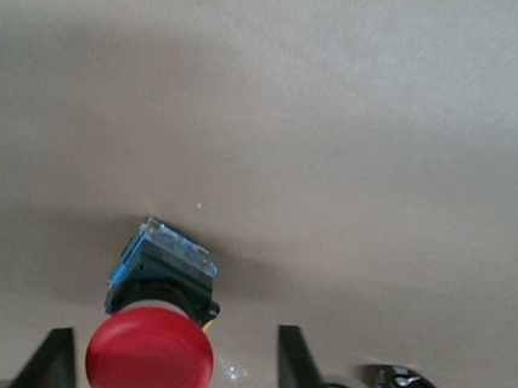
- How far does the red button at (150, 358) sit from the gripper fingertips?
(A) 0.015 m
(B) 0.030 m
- (B)
